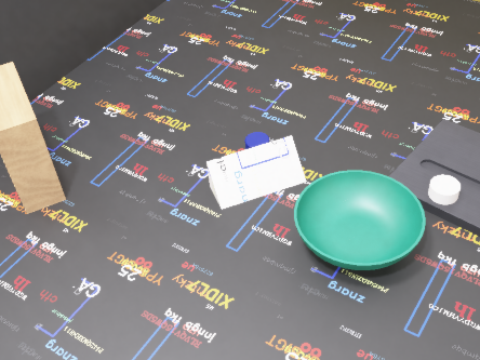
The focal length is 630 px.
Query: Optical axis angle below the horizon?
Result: 44 degrees
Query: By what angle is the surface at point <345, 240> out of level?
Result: 0 degrees
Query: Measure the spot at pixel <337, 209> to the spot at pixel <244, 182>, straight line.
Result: 11.8 centimetres
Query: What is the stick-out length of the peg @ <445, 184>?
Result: 1.6 centimetres
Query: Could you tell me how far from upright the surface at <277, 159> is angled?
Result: 45 degrees
